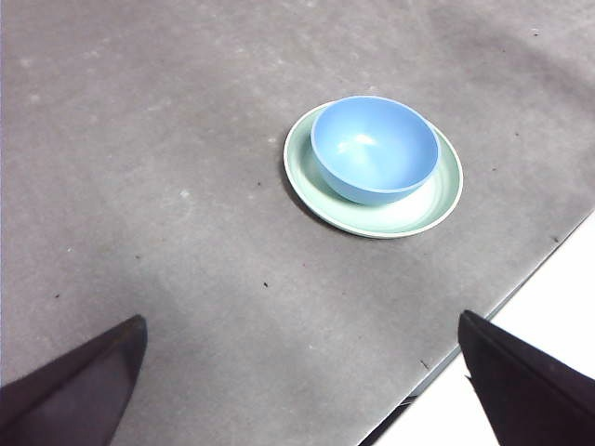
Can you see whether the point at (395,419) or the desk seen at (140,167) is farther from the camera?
desk seen at (140,167)
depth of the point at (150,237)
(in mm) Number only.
413
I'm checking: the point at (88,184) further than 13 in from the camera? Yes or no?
yes
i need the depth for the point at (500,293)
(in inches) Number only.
16.5
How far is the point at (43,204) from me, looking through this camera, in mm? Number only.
422
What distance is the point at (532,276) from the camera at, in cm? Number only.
43.6
